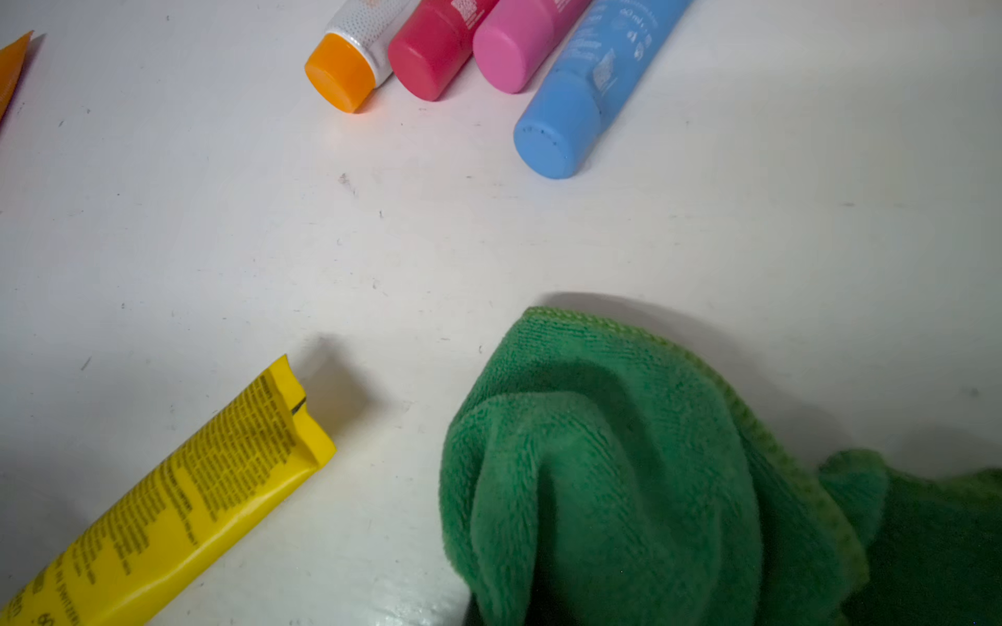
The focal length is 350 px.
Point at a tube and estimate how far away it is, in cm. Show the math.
Pixel: (262, 446)
Edges: (137, 484), (208, 565)
Size in pixels = sqrt((208 - 137)^2 + (565 - 484)^2) = 108 px
Physical size ≈ 3.3 cm
Distance = focal length * physical size / size in pixels = 350 * 3.3 / 108 = 10.7 cm
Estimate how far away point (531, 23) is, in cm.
14.5
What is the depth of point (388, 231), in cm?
15.6
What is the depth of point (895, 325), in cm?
10.9
